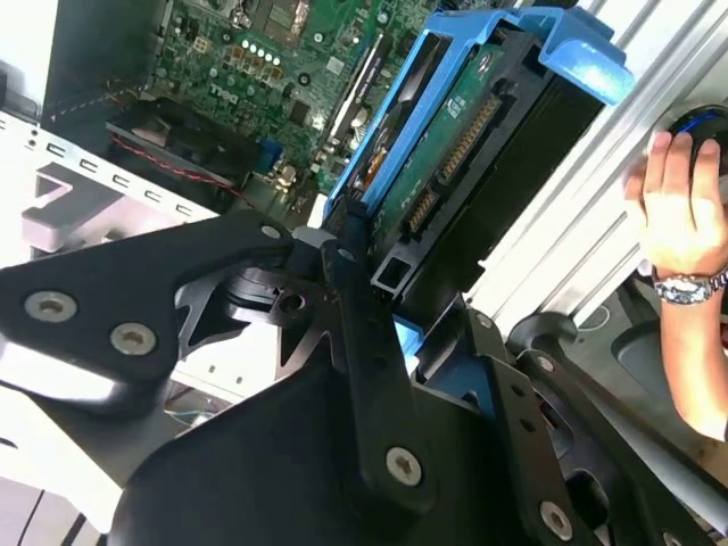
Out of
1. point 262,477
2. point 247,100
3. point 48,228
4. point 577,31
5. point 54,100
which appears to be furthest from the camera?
point 247,100

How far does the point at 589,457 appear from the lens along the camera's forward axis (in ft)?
0.313

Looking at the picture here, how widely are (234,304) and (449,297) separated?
0.059 metres

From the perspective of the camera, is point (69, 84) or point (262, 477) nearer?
point (262, 477)

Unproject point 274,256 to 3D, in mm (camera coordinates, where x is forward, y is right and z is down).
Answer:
(107, -21, -3)

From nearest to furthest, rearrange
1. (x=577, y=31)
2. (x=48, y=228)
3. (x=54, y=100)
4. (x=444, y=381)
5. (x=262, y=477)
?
1. (x=262, y=477)
2. (x=577, y=31)
3. (x=444, y=381)
4. (x=54, y=100)
5. (x=48, y=228)

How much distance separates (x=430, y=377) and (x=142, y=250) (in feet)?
0.258

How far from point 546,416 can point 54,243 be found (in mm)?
391

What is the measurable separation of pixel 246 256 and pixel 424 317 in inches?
2.22

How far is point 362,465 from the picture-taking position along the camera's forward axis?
6.1 centimetres

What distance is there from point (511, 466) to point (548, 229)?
460 millimetres

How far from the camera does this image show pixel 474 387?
0.327 ft

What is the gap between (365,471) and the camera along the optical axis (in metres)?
0.060

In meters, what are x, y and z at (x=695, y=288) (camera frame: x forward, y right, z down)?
(0.470, 0.351, 0.018)

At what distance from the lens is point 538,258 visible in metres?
0.509

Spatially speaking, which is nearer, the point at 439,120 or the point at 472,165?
the point at 472,165

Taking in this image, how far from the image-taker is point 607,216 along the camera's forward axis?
1.572 feet

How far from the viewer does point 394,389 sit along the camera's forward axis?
0.077 metres

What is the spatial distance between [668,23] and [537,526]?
47.2 cm

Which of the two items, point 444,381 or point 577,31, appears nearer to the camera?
point 577,31

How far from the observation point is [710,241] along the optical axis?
0.404m

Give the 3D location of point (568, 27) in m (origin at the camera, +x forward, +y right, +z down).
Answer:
(0.094, 0.043, -0.051)

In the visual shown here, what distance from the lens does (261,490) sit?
5.9 cm
